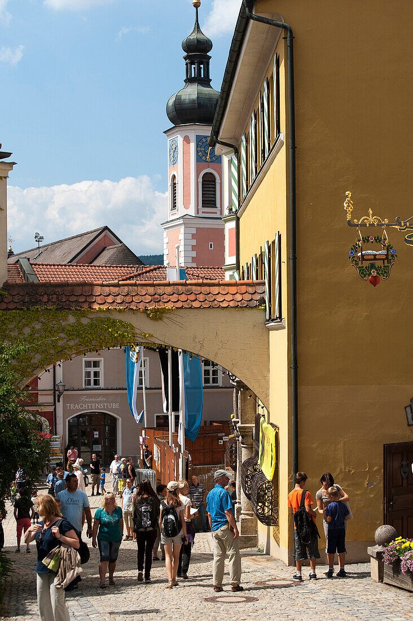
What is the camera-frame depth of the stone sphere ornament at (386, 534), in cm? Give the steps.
Opposite edges: (374, 535), (397, 535)
True size parallel to the image plane ≈ 31.9 cm
Size in the image = 397 − 374 = 23 px
Focal length ≈ 810 px
Distance from the camera = focal length × true size ÷ size in the image = 810 × 31.9 ÷ 23 = 1123.4 cm
